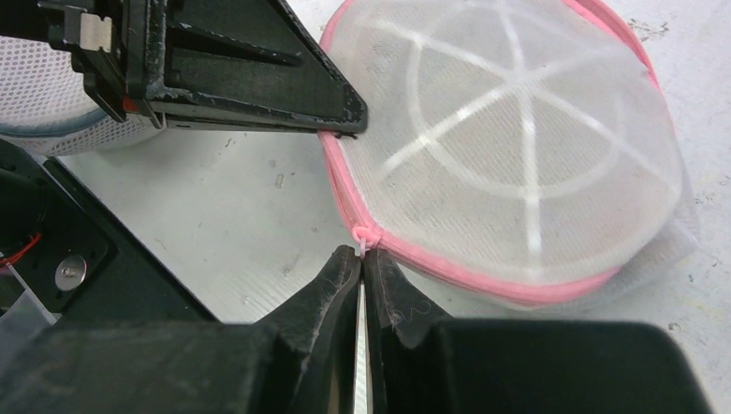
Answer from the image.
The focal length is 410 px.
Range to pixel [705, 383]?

22.0 cm.

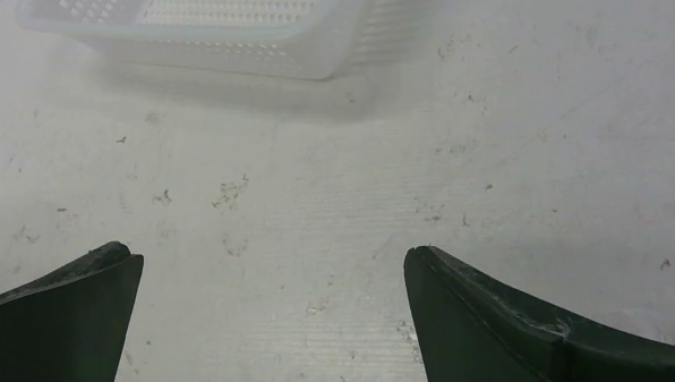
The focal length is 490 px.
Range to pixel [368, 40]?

43.3 cm.

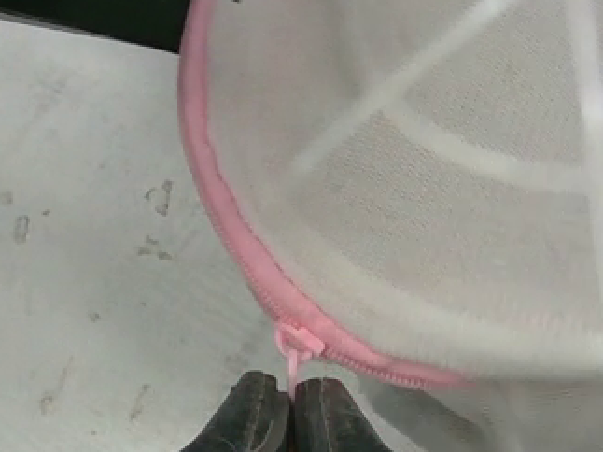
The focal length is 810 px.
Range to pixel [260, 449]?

10.6 cm.

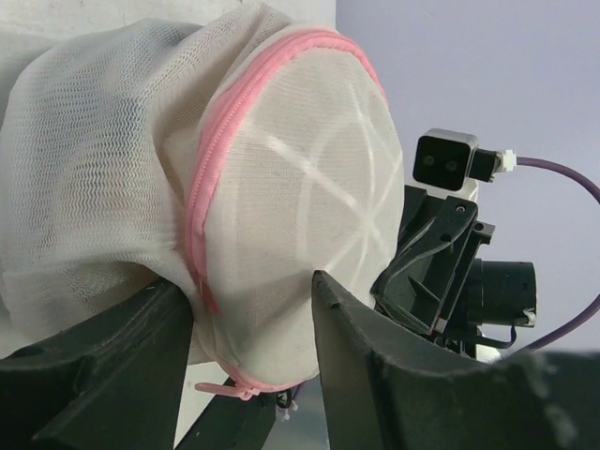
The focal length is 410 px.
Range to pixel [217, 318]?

12.5 cm.

